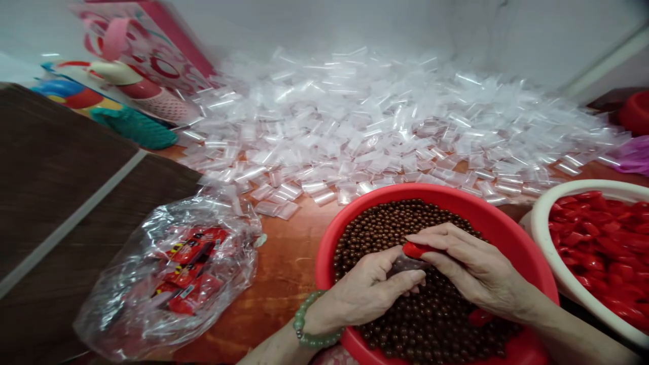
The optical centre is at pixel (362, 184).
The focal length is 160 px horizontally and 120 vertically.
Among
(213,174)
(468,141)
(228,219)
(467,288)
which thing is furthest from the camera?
(468,141)

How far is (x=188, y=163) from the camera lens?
17.71 inches

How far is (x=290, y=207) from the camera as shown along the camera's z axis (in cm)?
39.0

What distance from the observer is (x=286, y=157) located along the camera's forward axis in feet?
1.404

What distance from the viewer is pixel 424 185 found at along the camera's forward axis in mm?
286

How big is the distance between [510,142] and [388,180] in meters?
0.391

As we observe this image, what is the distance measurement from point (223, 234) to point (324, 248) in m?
0.254

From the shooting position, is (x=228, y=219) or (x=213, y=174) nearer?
(x=228, y=219)

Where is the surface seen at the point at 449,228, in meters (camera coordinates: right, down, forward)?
(0.092, 0.061, 0.172)

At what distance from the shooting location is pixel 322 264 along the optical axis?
0.767 ft

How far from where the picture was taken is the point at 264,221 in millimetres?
382

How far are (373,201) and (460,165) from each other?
1.108 feet

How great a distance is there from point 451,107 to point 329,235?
553 mm

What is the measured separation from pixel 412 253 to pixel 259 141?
55.0 cm

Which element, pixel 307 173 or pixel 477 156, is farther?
pixel 477 156

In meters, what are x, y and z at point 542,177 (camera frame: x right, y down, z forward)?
(0.488, -0.025, 0.441)

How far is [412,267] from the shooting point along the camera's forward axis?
0.189 meters

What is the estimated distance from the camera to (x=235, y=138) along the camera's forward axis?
0.496m

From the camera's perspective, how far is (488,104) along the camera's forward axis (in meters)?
0.469

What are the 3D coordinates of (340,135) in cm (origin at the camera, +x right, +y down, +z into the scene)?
(-5.8, -17.4, 43.7)

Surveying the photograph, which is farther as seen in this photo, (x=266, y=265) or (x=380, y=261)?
(x=266, y=265)

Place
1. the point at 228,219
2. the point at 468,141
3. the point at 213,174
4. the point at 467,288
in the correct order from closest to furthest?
the point at 467,288
the point at 228,219
the point at 213,174
the point at 468,141

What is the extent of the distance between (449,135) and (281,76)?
54.4cm
